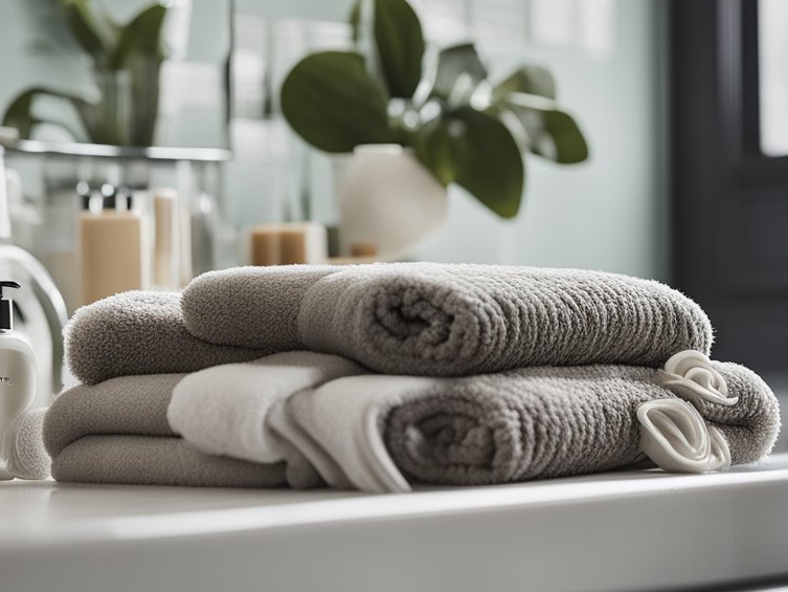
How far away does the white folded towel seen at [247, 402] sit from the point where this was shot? 93.0 cm.
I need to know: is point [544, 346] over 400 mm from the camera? Yes.
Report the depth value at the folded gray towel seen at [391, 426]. 91.7 cm.
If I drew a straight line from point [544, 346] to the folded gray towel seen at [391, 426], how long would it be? 8.5 cm.
